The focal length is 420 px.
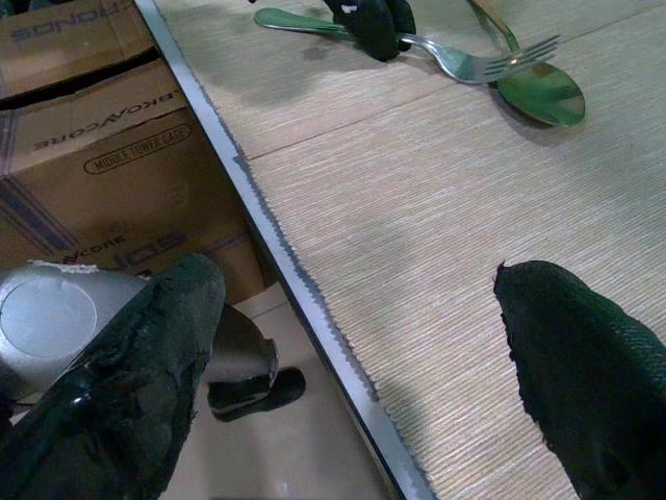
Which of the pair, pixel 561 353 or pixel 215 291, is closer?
pixel 561 353

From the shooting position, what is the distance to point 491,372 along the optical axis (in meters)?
0.151

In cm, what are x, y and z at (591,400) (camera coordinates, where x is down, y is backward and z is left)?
(2.5, -6.7, -4.1)

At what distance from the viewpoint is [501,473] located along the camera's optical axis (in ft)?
0.437

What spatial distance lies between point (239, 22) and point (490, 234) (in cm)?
21.7

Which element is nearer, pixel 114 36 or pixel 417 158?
pixel 417 158

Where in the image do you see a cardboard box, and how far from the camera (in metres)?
(94, 134), 0.477 metres

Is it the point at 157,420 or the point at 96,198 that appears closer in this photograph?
the point at 157,420

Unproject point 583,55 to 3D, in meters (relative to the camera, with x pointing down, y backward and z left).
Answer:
(-0.113, -0.247, -0.148)

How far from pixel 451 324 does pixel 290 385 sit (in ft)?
2.244

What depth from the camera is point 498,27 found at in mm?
261

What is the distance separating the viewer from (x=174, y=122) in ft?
1.630

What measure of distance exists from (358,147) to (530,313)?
0.481 feet

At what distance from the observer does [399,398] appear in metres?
0.147

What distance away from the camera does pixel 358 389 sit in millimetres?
151

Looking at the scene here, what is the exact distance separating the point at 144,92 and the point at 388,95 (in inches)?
15.85

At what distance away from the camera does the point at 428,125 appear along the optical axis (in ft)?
0.723

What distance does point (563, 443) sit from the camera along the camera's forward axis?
75 mm
